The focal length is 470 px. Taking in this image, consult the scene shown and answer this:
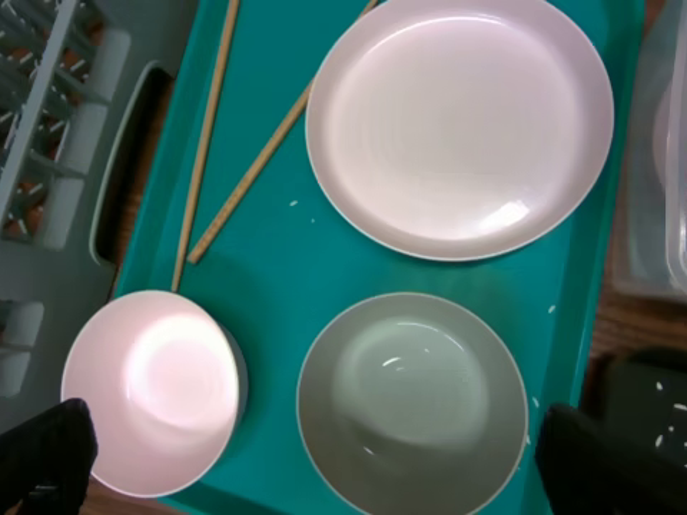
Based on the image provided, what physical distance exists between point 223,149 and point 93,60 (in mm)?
101

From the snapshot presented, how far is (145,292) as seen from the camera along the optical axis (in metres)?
0.276

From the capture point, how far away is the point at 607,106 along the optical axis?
11.01 inches

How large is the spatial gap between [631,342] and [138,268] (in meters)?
0.322

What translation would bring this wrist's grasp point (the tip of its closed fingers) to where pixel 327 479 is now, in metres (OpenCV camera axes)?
(-0.003, 0.084, 0.152)

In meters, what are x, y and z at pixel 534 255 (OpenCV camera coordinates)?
(0.118, -0.001, 0.294)

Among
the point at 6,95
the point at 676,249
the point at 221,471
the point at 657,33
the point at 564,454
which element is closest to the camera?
the point at 564,454

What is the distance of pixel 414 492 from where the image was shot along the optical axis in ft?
0.851

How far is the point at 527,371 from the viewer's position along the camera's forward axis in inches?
11.20

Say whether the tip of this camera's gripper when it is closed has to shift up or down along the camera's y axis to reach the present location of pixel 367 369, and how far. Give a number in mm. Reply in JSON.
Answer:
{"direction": "down", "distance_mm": 36}

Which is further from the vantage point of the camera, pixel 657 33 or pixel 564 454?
pixel 657 33

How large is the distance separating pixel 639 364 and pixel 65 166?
362mm

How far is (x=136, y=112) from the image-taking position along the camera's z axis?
0.325m

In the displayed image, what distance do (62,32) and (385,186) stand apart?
0.709ft

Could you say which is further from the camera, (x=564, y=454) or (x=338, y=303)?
(x=338, y=303)

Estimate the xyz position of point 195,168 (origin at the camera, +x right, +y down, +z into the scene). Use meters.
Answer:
(-0.109, -0.066, 0.335)

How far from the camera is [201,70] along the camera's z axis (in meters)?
0.349

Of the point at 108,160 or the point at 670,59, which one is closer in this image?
the point at 670,59

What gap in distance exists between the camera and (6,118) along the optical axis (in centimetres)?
35.7

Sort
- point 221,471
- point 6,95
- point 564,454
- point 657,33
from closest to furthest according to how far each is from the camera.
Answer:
point 564,454
point 657,33
point 221,471
point 6,95

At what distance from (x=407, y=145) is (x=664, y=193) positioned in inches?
5.91

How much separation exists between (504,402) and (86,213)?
0.943 ft

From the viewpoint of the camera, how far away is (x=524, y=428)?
0.801ft

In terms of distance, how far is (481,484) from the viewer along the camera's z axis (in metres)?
0.250

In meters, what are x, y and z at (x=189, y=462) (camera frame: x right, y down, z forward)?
(-0.092, 0.123, 0.272)

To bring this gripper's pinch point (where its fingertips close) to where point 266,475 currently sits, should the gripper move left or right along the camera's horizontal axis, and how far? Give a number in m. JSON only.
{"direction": "left", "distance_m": 0.043}

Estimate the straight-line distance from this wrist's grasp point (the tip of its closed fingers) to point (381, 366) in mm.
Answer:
203
